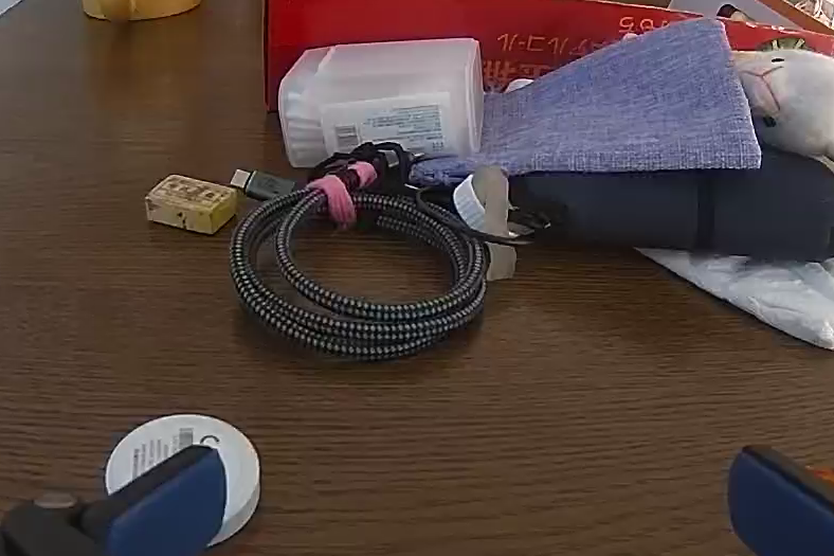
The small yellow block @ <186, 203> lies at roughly 290 millimeters from the camera.
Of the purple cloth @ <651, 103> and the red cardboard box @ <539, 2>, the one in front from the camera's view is the purple cloth.
